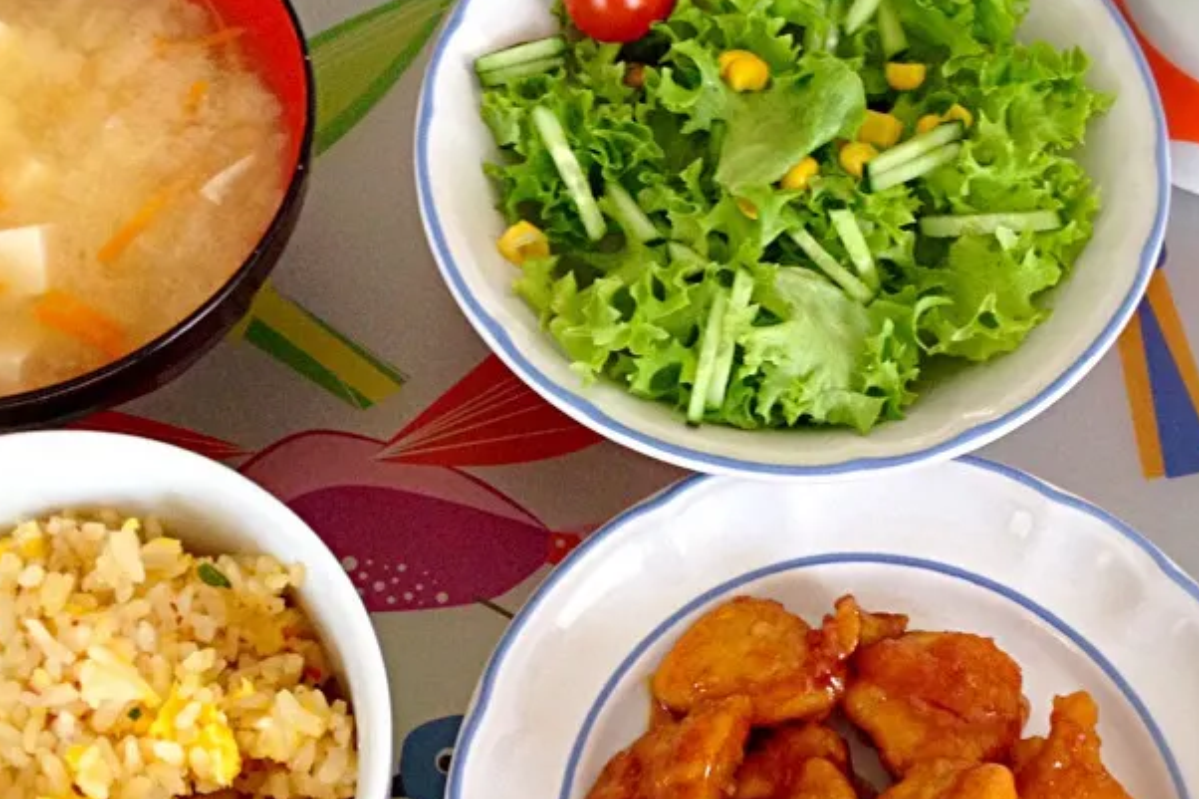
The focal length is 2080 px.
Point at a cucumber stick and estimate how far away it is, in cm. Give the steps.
Location: (988, 224)
Edges: (921, 228), (1058, 220)
Span in the image = √((1058 − 921)² + (228 − 220)²) = 137 px
Actual span ≈ 3.1 cm
Depth = focal length × actual span / span in the image = 2080 × 3.1 / 137 = 47.1 cm
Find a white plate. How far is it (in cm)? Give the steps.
Location: (949, 399)
Edges: (417, 124), (1164, 226)
Span in the image = √((1164 − 417)² + (226 − 124)²) = 754 px
Actual span ≈ 16.5 cm
Depth = focal length × actual span / span in the image = 2080 × 16.5 / 754 = 45.5 cm
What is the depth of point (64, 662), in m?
0.401
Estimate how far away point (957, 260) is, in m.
0.467
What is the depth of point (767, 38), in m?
0.477
